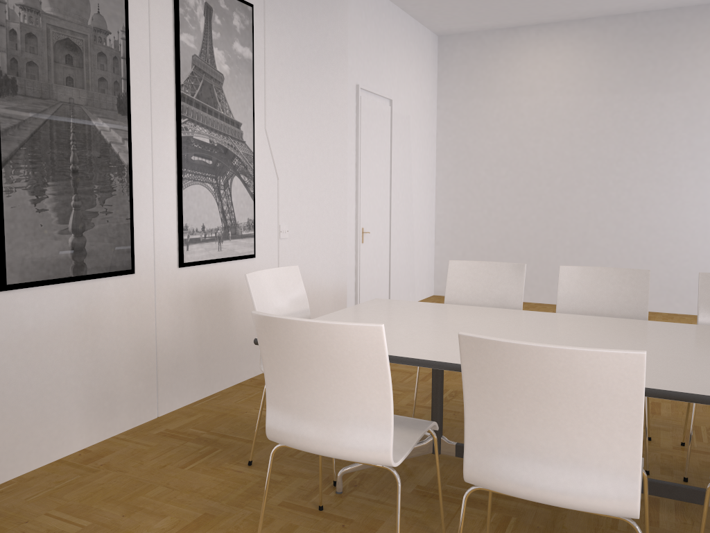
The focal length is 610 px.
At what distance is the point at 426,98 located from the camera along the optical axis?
7966mm

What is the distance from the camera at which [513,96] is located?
25.8 ft

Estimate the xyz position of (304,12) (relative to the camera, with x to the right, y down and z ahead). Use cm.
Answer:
(-41, -192, 492)

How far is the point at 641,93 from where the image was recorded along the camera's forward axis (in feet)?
23.6

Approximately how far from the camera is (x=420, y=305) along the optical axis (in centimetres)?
336

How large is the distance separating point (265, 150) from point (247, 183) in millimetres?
354

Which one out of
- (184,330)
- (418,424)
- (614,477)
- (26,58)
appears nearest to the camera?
(614,477)

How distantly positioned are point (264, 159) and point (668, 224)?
5084 millimetres

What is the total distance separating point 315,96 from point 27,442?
3365mm

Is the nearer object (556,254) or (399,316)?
(399,316)

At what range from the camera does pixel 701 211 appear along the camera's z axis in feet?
23.0

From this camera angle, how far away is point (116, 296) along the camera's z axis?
11.0ft

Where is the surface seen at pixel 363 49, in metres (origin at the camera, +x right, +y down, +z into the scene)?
(0.09, -2.08, 6.27)

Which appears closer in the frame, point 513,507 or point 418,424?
point 418,424

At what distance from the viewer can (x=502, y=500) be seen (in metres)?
2.66

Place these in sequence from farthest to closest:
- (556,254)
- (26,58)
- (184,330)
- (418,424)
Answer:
(556,254), (184,330), (26,58), (418,424)

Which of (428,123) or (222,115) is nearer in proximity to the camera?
(222,115)

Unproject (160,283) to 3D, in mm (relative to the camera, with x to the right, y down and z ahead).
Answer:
(-1149, 176, 3632)

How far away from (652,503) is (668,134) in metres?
5.60

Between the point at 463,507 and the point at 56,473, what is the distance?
6.71 feet

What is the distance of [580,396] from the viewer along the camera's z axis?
62.5 inches

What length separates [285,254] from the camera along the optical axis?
4.82m

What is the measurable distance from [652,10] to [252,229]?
5.61 meters
